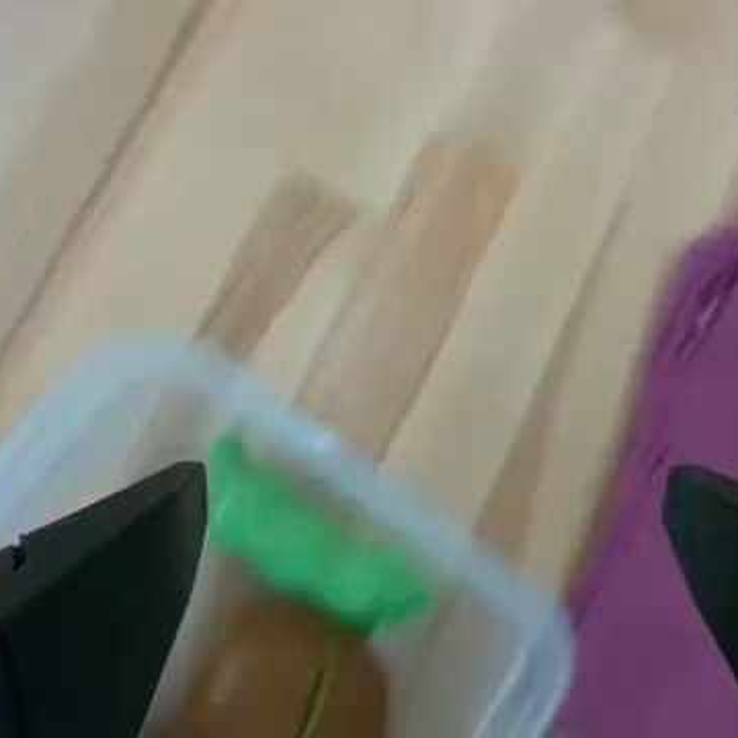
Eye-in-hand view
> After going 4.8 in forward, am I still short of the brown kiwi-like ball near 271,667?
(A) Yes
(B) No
B
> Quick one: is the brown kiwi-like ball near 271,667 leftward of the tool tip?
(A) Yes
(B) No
A
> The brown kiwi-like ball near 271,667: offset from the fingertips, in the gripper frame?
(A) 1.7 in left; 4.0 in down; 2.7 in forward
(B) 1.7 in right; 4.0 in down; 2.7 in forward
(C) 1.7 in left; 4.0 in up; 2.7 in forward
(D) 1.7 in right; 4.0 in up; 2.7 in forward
A
